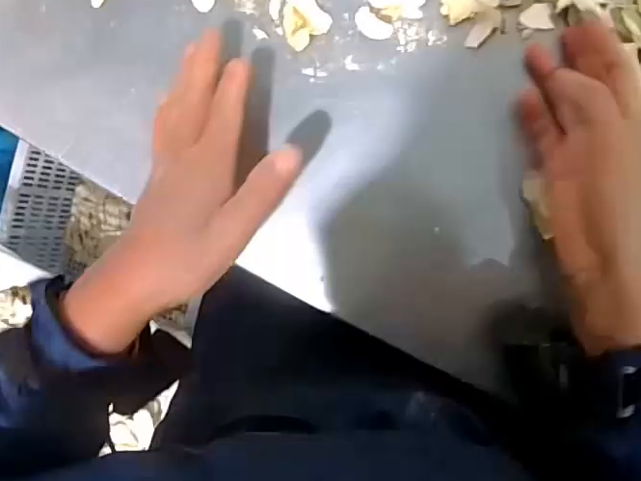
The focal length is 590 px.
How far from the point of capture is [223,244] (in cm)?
30.6

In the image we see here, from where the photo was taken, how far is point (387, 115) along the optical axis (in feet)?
1.24

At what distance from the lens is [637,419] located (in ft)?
0.94

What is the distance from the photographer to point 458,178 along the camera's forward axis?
370 mm

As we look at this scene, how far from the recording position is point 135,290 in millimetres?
305

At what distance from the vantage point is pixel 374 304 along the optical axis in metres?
0.38

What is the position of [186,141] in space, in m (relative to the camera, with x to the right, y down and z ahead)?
(-0.078, -0.057, 0.333)

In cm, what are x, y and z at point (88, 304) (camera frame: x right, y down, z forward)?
(-12.7, 3.8, 30.9)

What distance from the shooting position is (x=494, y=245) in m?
0.37

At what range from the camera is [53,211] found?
1.04 metres

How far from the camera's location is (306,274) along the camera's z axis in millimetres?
388
